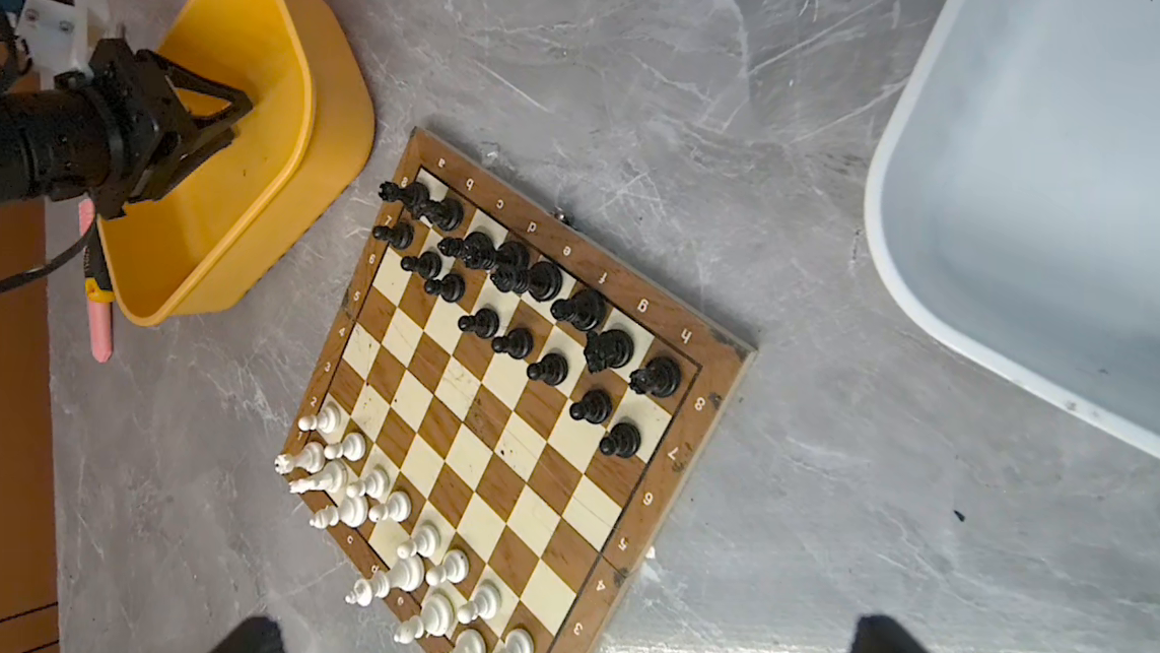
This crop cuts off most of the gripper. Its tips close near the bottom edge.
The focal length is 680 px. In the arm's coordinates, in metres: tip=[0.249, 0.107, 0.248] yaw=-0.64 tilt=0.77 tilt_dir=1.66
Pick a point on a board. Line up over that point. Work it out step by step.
Board: at (549, 511)
Going straight down, the gripper lands at: (856, 428)
Error right in the image ≈ -0.147 m
Error up in the image ≈ -0.048 m
Image right, in the arm's axes = (cos(yaw), sin(yaw)) = (cos(-0.64), sin(-0.64)) = (0.802, -0.597)
Image up, in the arm's axes = (-sin(yaw), cos(yaw)) = (0.597, 0.802)
Move = error right * image right + error up * image up = -0.147 * (0.802, -0.597) + (-0.048) * (0.597, 0.802) = (-0.147, 0.049) m
Goal = tip + move = (0.249, 0.107) + (-0.147, 0.049) = (0.102, 0.156) m
Length of the move = sqrt((-0.147)^2 + 0.049^2) = 0.155 m
Lined up to begin with (within 0.02 m)? 0.155 >= 0.02, so no
